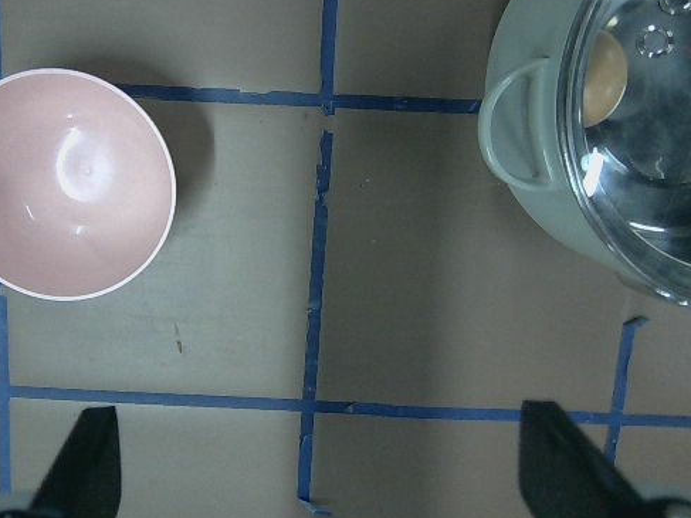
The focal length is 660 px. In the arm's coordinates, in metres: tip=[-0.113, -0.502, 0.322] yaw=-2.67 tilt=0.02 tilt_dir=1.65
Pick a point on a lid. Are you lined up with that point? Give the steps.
Lid: pixel (636, 91)
Where the gripper would land: (287, 205)
Gap right in the picture ≈ 0.228 m
Gap up in the picture ≈ 0.077 m
Picture right, in the arm's axes = (cos(yaw), sin(yaw)) = (cos(-2.67), sin(-2.67)) = (-0.891, -0.454)
Picture up, in the arm's axes = (-sin(yaw), cos(yaw)) = (0.454, -0.891)
Move = gap right * picture right + gap up * picture up = 0.228 * (-0.891, -0.454) + 0.077 * (0.454, -0.891) = (-0.168, -0.172) m
Goal = tip + move = (-0.113, -0.502) + (-0.168, -0.172) = (-0.281, -0.674) m
Distance to move = sqrt((-0.168)^2 + (-0.172)^2) = 0.240 m
Lined up (within 0.02 m)? 0.240 >= 0.02, so no
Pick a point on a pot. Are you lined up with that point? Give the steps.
Pot: pixel (623, 168)
Where the gripper would land: (287, 205)
Gap right in the picture ≈ 0.222 m
Gap up in the picture ≈ 0.027 m
Picture right, in the arm's axes = (cos(yaw), sin(yaw)) = (cos(-2.67), sin(-2.67)) = (-0.891, -0.454)
Picture up, in the arm's axes = (-sin(yaw), cos(yaw)) = (0.454, -0.891)
Move = gap right * picture right + gap up * picture up = 0.222 * (-0.891, -0.454) + 0.027 * (0.454, -0.891) = (-0.186, -0.125) m
Goal = tip + move = (-0.113, -0.502) + (-0.186, -0.125) = (-0.299, -0.627) m
Distance to move = sqrt((-0.186)^2 + (-0.125)^2) = 0.224 m
Lined up (within 0.02 m)? 0.224 >= 0.02, so no
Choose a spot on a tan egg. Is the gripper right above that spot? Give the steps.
Tan egg: pixel (607, 68)
Where the gripper would land: (287, 205)
Gap right in the picture ≈ 0.191 m
Gap up in the picture ≈ 0.091 m
Picture right, in the arm's axes = (cos(yaw), sin(yaw)) = (cos(-2.67), sin(-2.67)) = (-0.891, -0.454)
Picture up, in the arm's axes = (-sin(yaw), cos(yaw)) = (0.454, -0.891)
Move = gap right * picture right + gap up * picture up = 0.191 * (-0.891, -0.454) + 0.091 * (0.454, -0.891) = (-0.129, -0.168) m
Goal = tip + move = (-0.113, -0.502) + (-0.129, -0.168) = (-0.242, -0.670) m
Distance to move = sqrt((-0.129)^2 + (-0.168)^2) = 0.212 m
Lined up (within 0.02 m)? 0.212 >= 0.02, so no
